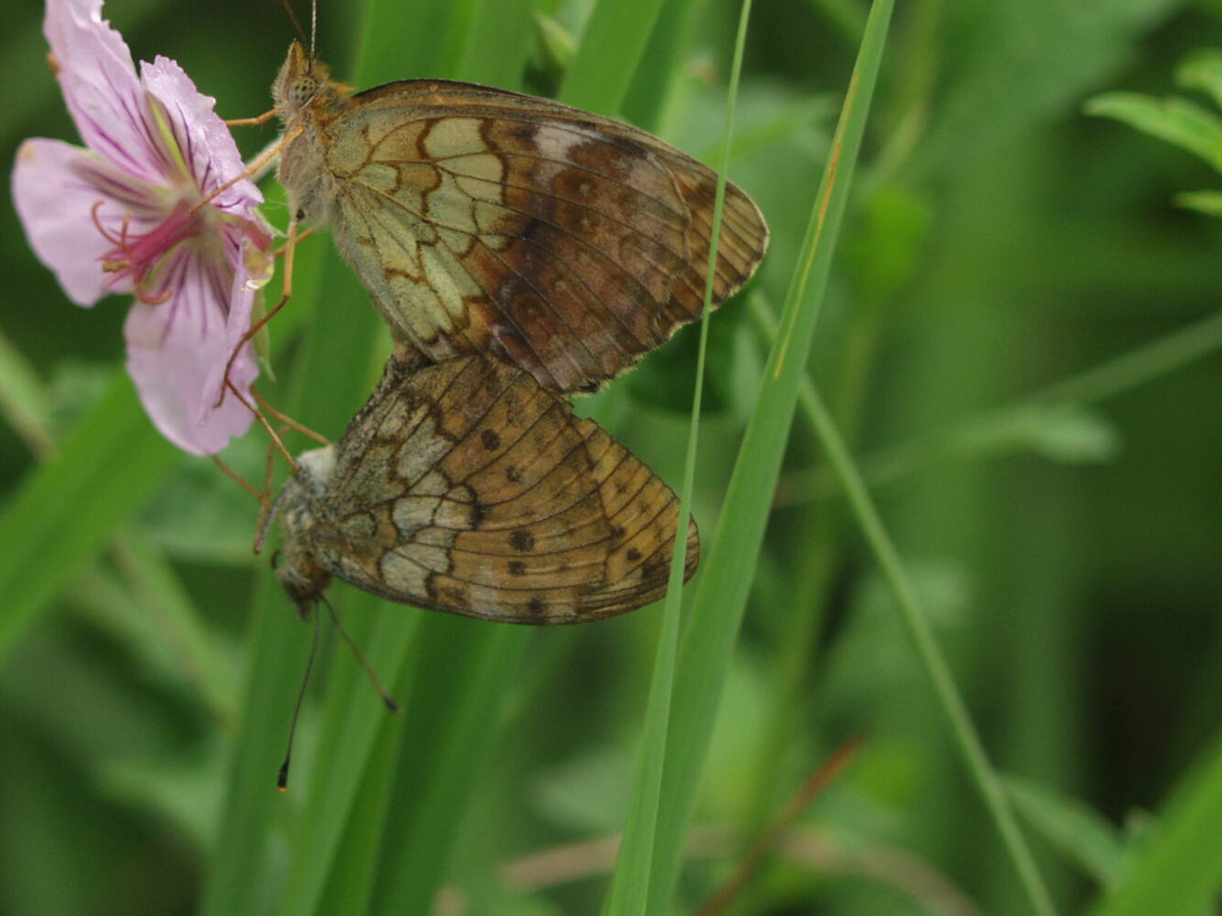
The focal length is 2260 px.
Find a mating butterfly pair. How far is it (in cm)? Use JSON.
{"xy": [495, 340], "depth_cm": 16.2}
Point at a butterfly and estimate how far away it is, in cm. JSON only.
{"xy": [510, 220], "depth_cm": 16.3}
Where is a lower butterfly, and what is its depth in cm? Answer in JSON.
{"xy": [477, 503], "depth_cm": 15.4}
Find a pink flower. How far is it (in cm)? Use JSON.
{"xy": [150, 220], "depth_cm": 19.1}
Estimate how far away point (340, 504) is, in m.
0.16
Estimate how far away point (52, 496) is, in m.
0.18
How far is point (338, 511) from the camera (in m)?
0.16
